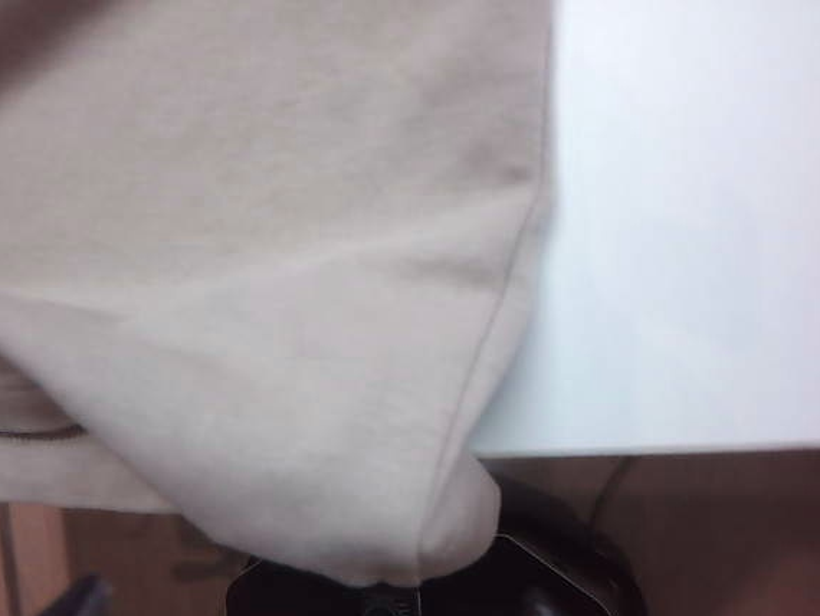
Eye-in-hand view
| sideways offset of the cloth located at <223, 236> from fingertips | left 0.029 m |
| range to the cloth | 0.159 m |
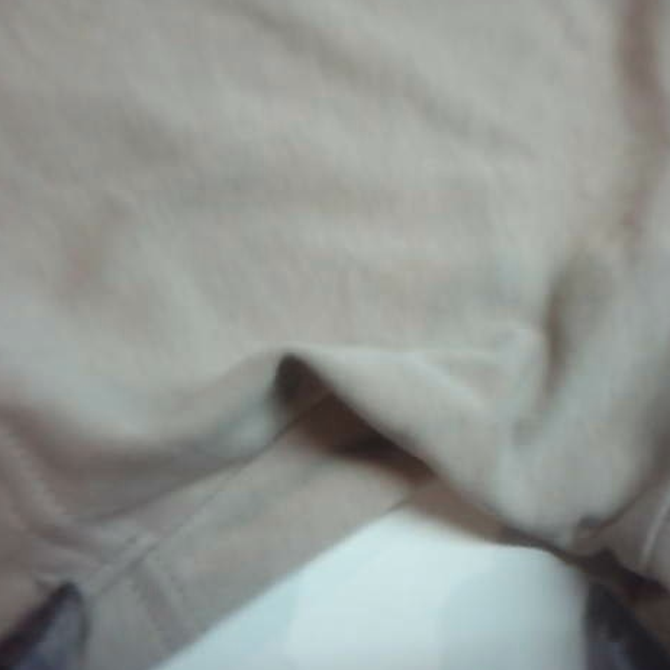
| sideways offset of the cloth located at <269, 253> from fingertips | left 0.017 m |
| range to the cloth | 0.136 m |
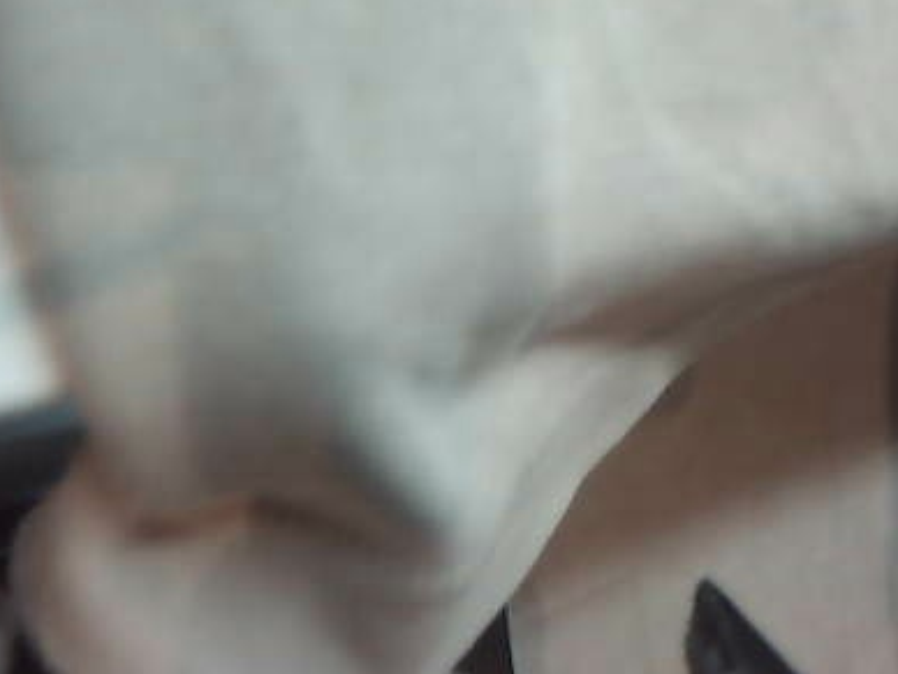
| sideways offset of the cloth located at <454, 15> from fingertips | right 0.010 m |
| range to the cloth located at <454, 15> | 0.110 m |
